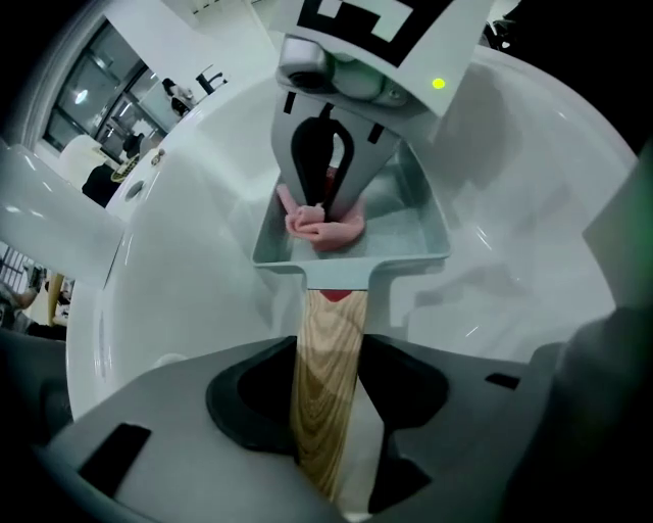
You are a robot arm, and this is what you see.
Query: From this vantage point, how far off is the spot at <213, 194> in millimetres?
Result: I'd say 156 millimetres.
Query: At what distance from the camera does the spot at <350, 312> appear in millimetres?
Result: Maybe 83 millimetres.
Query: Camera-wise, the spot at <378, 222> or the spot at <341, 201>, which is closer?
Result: The nearer one is the spot at <341, 201>.
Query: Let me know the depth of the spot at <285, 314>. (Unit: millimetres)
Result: Depth: 149 millimetres.
